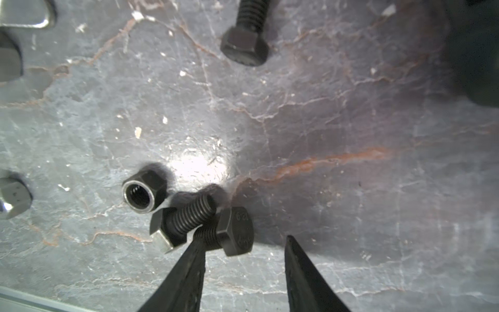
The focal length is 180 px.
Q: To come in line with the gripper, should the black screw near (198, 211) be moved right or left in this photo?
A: right
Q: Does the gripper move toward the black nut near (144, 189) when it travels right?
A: no
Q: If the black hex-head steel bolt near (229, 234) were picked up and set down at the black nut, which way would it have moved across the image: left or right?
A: left
